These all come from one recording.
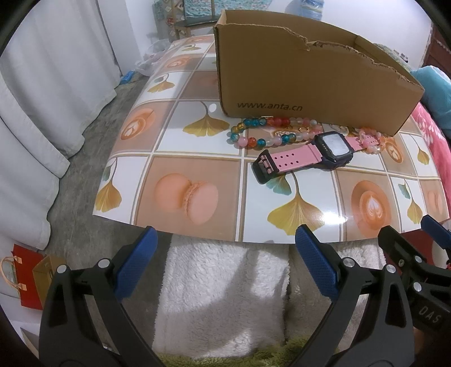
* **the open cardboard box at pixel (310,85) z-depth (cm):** 14.7
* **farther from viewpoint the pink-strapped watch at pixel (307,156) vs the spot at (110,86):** spot at (110,86)
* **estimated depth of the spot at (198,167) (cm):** 16.8
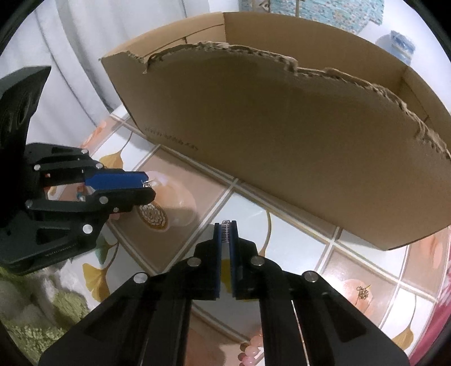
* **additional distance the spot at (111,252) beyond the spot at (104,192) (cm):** 2.0
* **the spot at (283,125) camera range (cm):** 7.3
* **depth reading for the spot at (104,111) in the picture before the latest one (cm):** 101.2
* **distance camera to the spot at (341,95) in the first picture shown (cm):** 15.0
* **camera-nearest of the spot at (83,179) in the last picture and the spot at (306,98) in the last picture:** spot at (306,98) in the last picture
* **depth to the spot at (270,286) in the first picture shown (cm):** 13.1
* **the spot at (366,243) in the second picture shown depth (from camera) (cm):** 10.7
